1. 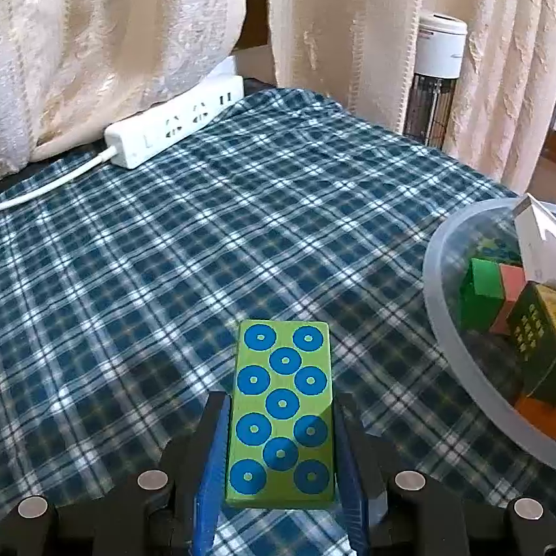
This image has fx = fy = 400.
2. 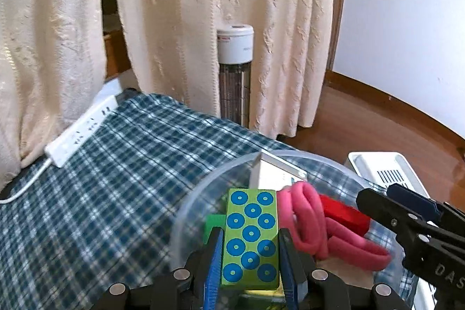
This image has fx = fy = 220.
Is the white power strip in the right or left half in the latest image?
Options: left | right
left
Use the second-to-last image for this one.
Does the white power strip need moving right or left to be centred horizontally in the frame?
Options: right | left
right
